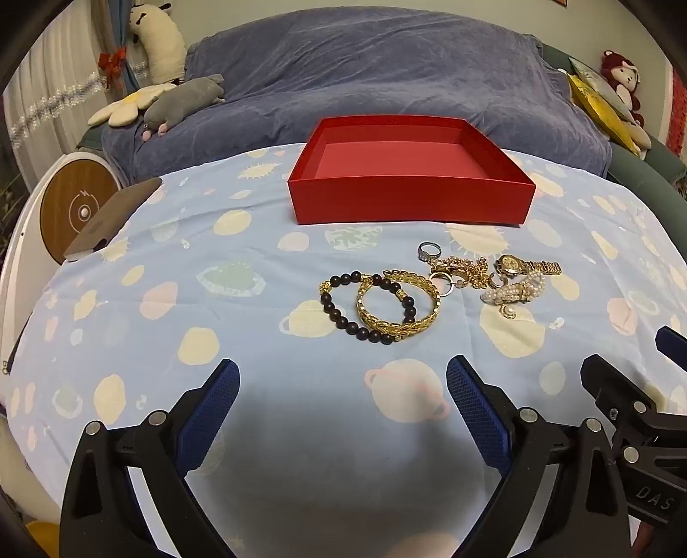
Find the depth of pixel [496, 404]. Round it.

Approx. 7 cm

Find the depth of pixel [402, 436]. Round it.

Approx. 13 cm

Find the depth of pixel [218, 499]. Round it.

Approx. 10 cm

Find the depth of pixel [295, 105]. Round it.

Approx. 72 cm

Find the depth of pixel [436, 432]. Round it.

Approx. 13 cm

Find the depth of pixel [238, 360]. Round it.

Approx. 16 cm

